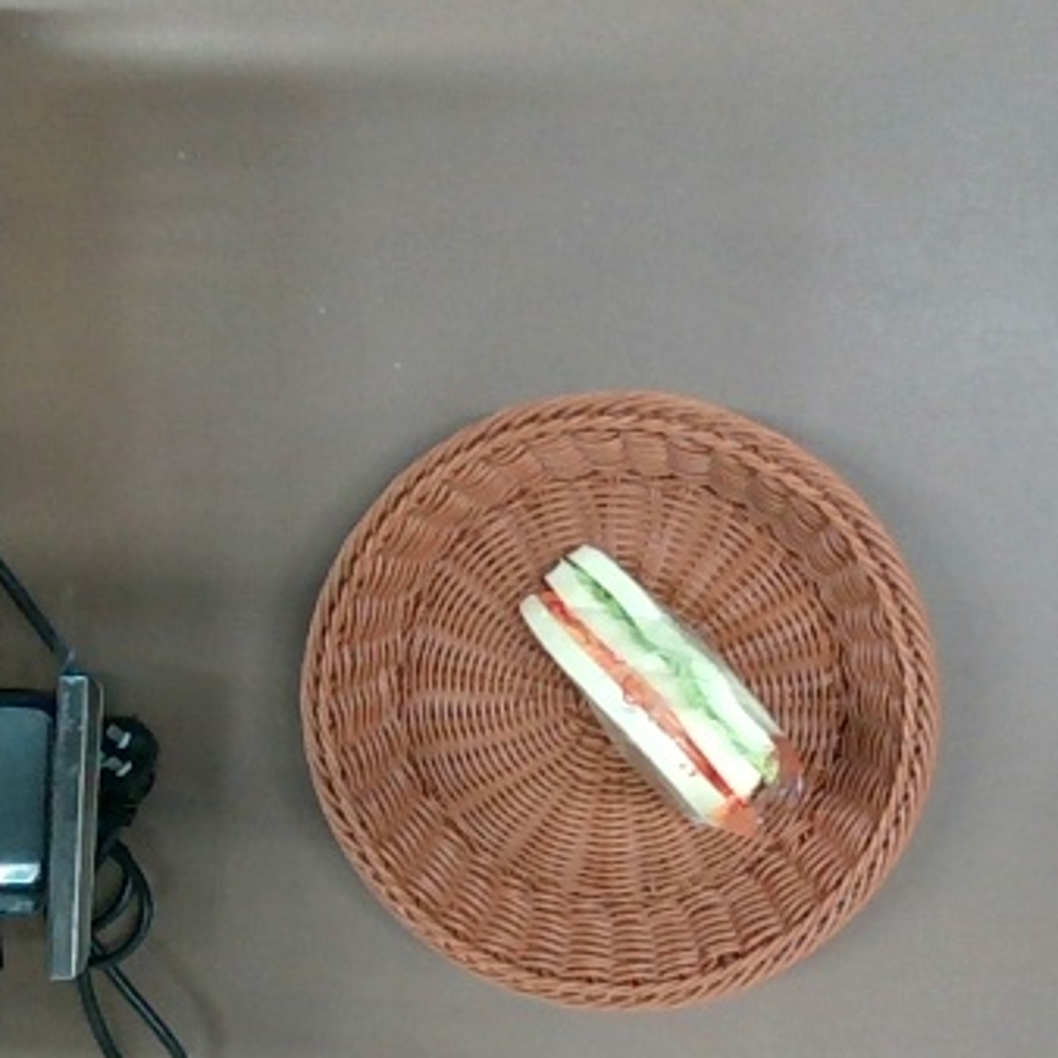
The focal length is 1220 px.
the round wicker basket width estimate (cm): 29.3
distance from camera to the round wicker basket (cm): 60.9
